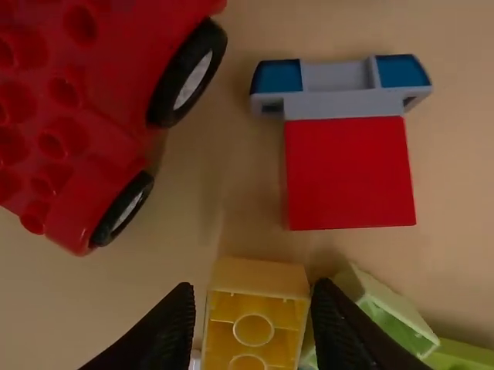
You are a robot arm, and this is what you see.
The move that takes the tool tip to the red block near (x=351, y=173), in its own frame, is 2.5 cm right, 4.1 cm up and 0.3 cm forward.
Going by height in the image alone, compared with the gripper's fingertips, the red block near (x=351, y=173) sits higher.
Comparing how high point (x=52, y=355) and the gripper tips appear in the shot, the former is lower.
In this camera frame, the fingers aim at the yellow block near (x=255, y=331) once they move down.
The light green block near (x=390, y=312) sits 4.1 cm from the gripper's fingertips.
